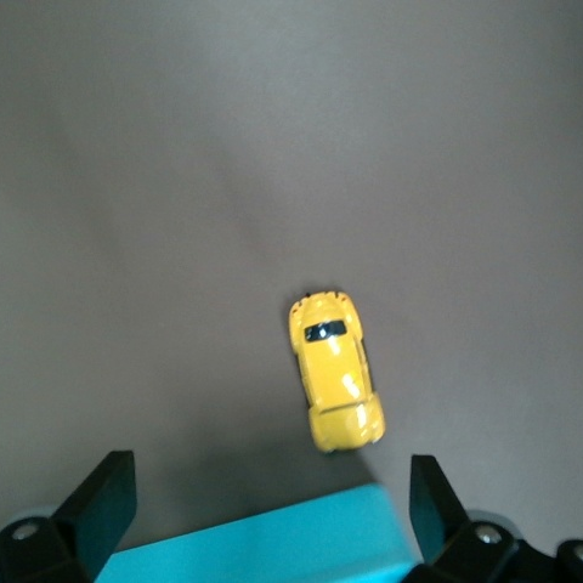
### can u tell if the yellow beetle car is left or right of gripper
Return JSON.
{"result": "right"}

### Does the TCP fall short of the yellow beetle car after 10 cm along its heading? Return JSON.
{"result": true}

